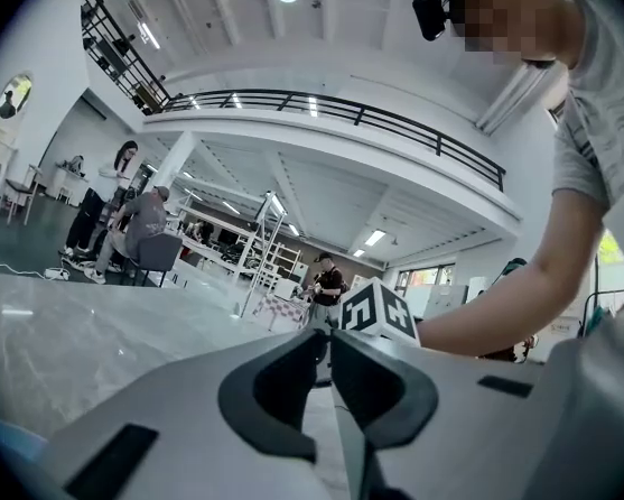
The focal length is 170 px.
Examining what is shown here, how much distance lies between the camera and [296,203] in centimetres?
429.0

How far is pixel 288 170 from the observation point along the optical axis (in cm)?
305.6

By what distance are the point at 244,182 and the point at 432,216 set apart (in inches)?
179.23

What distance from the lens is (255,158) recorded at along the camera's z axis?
310.6 cm

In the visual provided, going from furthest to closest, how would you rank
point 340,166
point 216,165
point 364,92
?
point 216,165, point 364,92, point 340,166

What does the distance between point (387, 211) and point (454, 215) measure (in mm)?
1210

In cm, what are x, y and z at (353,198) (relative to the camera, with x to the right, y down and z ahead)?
(80.2, -100.0, 314.6)

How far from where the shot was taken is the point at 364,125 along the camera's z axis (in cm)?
209.2

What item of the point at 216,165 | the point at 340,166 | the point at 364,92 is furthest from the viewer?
the point at 216,165

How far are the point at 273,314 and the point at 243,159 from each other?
10.312ft

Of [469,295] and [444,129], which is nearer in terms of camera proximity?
[469,295]

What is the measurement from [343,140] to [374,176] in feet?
1.908

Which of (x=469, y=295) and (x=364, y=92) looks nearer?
(x=469, y=295)

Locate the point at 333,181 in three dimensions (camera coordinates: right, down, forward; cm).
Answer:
(36.8, -122.9, 285.0)

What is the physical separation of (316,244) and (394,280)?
10.233ft

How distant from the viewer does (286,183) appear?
338.9 centimetres

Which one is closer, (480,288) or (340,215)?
(480,288)

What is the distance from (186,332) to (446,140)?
351.4 cm

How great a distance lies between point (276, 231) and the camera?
2479mm

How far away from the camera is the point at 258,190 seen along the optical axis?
4.509 meters

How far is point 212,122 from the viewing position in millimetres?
2127

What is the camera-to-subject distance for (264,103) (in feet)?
7.644

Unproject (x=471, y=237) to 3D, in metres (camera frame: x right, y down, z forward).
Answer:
(2.900, -0.224, 2.344)
